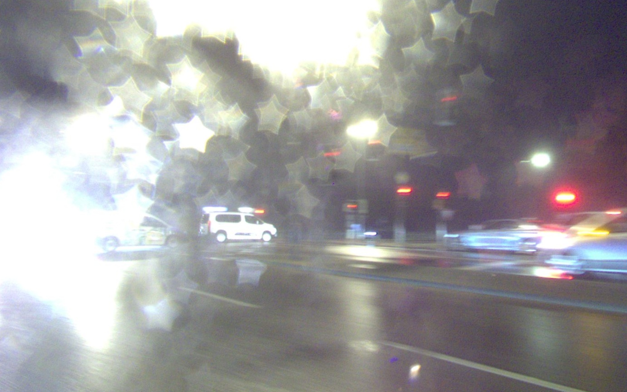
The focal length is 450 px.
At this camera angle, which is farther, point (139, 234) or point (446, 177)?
point (446, 177)

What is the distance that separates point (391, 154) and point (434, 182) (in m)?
3.17

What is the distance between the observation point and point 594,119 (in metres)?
32.3

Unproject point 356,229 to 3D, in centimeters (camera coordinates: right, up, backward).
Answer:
(361, -274, -3734)

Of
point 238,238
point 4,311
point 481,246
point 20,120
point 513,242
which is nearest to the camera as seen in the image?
point 20,120

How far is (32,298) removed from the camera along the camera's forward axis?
29.7ft

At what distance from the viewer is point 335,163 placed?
13086mm

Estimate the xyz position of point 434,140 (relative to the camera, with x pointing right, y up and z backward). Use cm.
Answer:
(732, 325, -2720)

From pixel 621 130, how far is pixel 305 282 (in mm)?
39637

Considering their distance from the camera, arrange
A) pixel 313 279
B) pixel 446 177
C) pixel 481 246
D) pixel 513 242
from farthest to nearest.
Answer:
pixel 446 177, pixel 481 246, pixel 513 242, pixel 313 279

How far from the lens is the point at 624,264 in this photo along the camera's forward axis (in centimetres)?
885

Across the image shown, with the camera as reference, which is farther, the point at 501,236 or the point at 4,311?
the point at 501,236

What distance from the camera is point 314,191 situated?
1333 centimetres

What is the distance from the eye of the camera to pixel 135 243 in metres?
21.4

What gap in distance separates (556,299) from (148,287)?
802cm

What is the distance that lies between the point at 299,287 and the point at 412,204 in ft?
63.5

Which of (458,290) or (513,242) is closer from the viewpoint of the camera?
(458,290)

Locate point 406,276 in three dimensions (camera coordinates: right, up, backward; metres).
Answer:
(2.00, -1.68, -9.56)

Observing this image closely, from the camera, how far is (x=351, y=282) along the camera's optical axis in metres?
9.53

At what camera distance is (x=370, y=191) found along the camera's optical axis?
91.0 feet

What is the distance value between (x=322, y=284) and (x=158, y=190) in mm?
56081

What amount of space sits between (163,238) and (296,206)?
33.8 ft

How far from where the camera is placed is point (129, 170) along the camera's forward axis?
230ft
